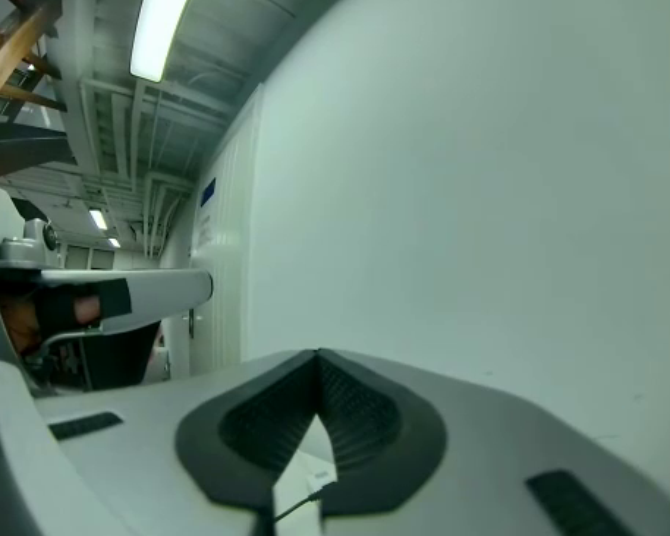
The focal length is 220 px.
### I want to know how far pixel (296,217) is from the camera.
About 495 mm.

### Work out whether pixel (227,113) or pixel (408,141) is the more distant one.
Pixel (227,113).

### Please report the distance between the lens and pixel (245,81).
About 950 mm.

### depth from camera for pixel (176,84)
About 749 mm.

